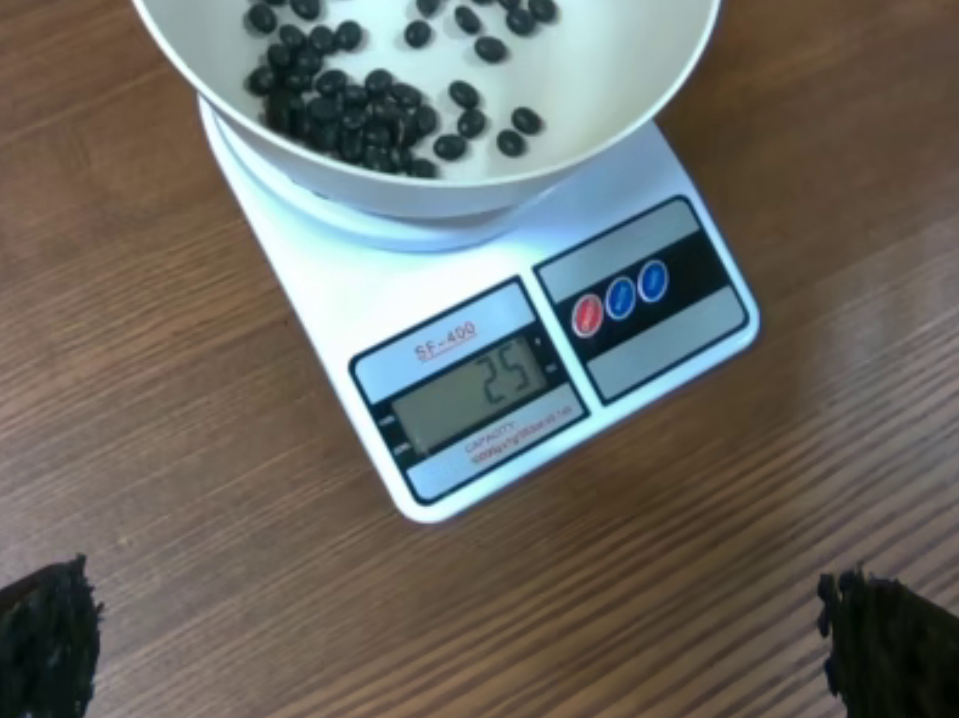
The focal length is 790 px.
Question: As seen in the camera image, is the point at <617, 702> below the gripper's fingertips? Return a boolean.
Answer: True

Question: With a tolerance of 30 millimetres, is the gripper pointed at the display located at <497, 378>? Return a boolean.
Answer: False

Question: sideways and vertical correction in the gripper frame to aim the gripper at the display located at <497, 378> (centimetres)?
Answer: Right: 0.6 centimetres / down: 6.2 centimetres

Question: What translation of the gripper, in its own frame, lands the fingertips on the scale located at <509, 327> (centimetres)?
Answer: Right: 1.0 centimetres / down: 4.7 centimetres / forward: 17.8 centimetres

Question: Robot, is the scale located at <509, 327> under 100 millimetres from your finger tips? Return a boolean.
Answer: False

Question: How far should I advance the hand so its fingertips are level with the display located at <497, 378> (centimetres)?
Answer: 16.7 centimetres

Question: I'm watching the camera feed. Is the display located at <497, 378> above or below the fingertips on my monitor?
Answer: Above

